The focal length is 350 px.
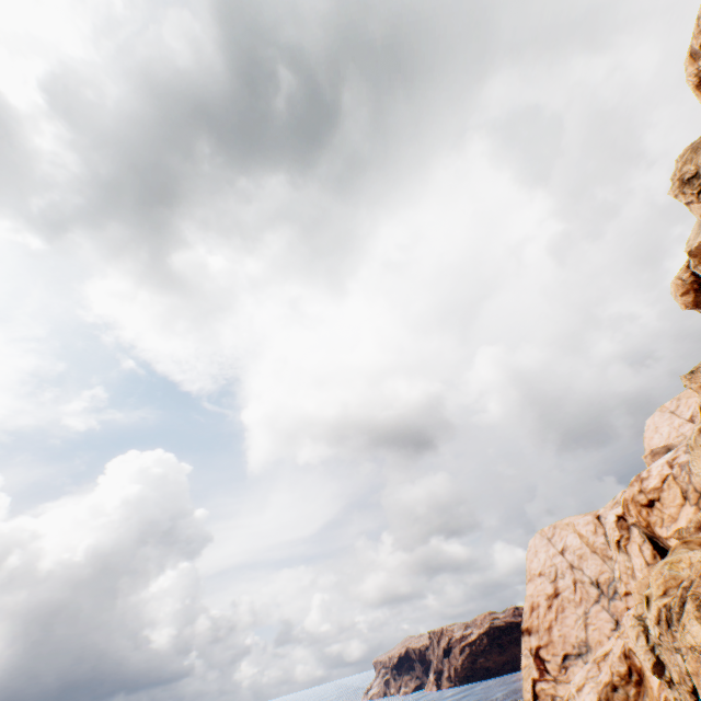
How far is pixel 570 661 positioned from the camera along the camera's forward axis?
66.9m

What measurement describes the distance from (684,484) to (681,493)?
1256 mm

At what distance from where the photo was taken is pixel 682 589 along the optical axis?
3453cm

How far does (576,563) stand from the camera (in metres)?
74.6

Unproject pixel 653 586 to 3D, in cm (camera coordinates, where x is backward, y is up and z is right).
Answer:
(-3675, -2475, 3175)

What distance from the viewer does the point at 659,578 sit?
36719mm

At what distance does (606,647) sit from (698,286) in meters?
56.2

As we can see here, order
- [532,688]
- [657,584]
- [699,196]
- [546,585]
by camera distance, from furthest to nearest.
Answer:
[546,585], [532,688], [657,584], [699,196]

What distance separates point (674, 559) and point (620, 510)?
2789cm

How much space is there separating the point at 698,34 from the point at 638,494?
60.4 metres

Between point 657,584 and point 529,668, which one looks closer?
point 657,584

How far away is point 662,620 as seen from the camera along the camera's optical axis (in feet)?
113

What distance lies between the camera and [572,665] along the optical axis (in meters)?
66.2

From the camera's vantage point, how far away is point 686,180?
65.1ft

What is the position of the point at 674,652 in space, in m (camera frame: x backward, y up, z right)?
(-32.69, -28.14, 30.18)

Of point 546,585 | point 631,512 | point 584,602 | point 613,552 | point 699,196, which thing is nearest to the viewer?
point 699,196

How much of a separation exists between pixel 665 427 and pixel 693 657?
5500 cm

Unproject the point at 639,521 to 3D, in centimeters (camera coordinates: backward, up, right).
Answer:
(-5306, -2595, 4369)

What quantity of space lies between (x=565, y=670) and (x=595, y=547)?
911 inches

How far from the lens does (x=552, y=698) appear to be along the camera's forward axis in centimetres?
6106

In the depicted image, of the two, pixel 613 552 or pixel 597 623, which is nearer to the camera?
pixel 613 552

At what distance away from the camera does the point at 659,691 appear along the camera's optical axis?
4047cm

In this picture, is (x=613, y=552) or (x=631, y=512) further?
(x=613, y=552)
